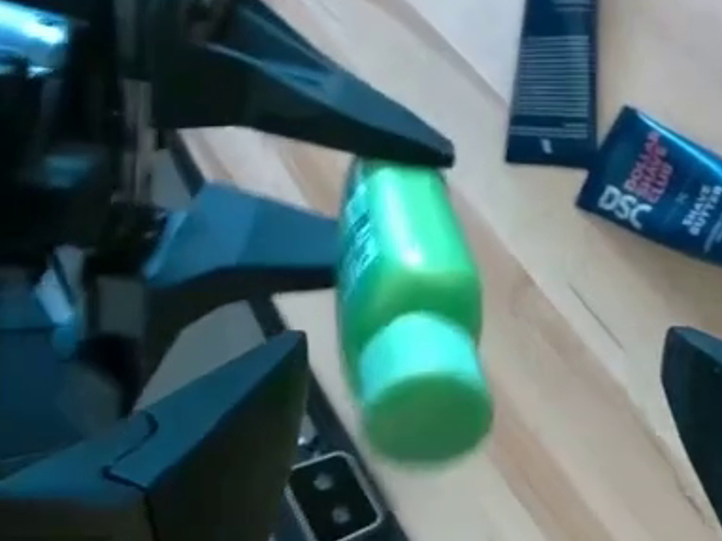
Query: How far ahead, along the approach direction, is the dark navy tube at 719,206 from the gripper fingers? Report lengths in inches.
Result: About 4.5 inches
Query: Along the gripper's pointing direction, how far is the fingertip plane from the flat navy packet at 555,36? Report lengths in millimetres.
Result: About 183 millimetres
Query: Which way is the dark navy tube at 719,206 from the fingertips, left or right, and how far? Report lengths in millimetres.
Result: 86 millimetres to the right
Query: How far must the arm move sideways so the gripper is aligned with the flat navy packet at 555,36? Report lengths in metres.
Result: 0.036 metres to the right
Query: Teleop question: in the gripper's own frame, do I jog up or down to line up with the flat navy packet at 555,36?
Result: Up
